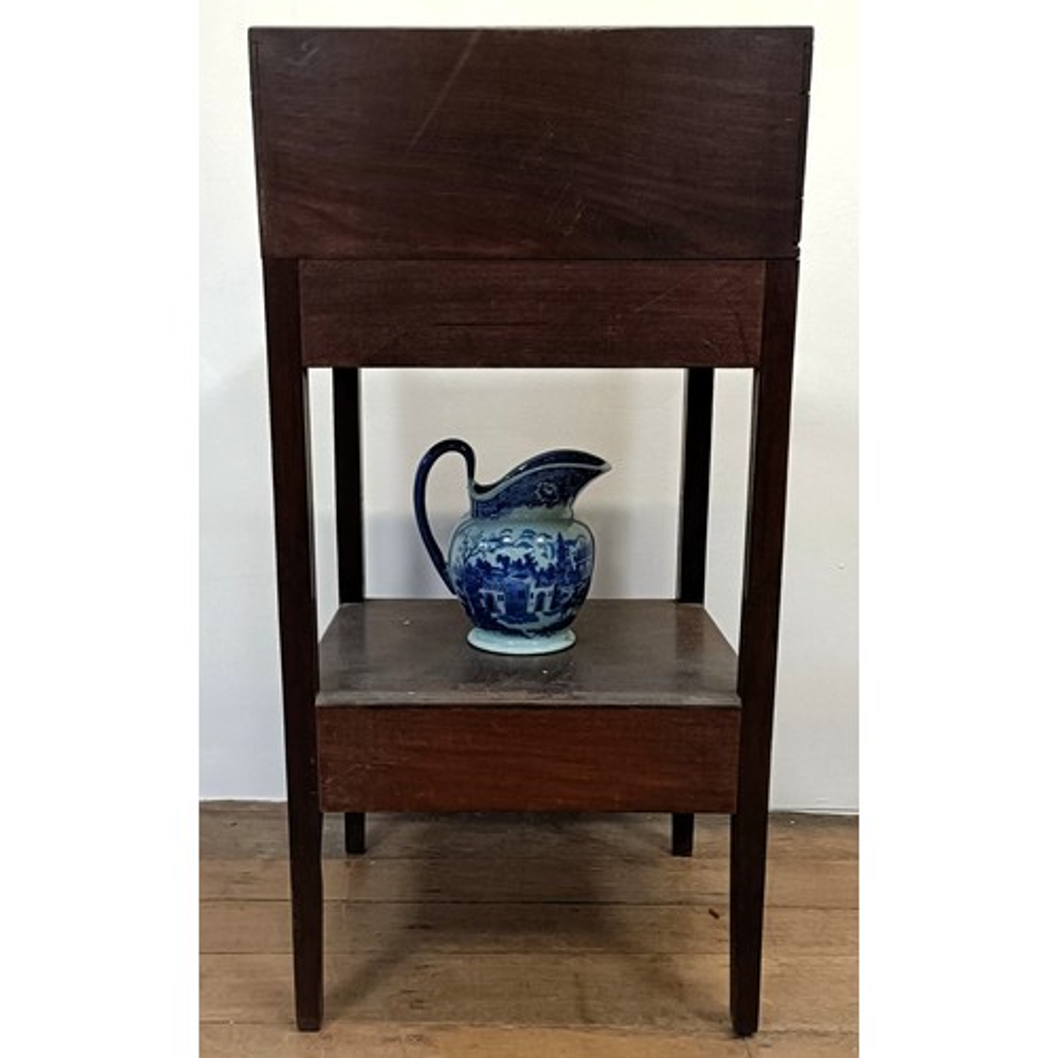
Can you measure the dark wood frame near <555, 316> to the lower shelf near <525, 716>?
0.34 m
Can you measure the drawer front near <534, 312> to the blue and white jug near <517, 549>?
0.26 m
Can you measure the surface at <809, 352> to the surface at <276, 269>?
0.72 m
Can you measure the surface at <625, 356> to the surface at <819, 174>?
0.57 m
is the lower shelf closer than 3 m to the camera
(yes/no)
yes
At what distance from the camera does the surface at <809, 352> appear?
1.98 m
does the blue and white jug sit further than 4 m away from the lens
(yes/no)
no
